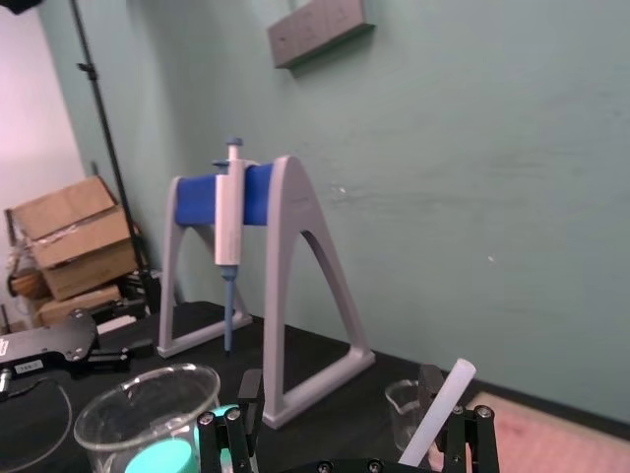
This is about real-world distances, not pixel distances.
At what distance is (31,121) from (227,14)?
1828 mm

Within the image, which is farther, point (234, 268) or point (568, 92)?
point (568, 92)

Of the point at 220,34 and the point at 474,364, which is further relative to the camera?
the point at 220,34

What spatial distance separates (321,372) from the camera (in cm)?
46.9

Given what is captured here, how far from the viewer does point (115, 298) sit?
5.466 feet

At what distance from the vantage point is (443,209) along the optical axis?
2.291 feet

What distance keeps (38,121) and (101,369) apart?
242.2 cm

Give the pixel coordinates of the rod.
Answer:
[444, 404]

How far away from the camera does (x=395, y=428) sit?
1.143ft

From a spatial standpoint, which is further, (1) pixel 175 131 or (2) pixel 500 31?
(1) pixel 175 131

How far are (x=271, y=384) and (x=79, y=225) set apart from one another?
5.250 ft

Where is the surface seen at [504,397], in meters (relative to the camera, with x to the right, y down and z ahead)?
(0.189, 0.158, 0.391)

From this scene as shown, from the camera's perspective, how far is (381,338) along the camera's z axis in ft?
2.93

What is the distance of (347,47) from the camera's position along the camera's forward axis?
0.76m

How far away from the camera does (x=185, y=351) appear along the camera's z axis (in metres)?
0.62

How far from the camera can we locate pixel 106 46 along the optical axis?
1589 mm

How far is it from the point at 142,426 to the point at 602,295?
605mm

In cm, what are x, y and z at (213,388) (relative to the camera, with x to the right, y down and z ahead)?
(-7.9, 11.0, 29.0)
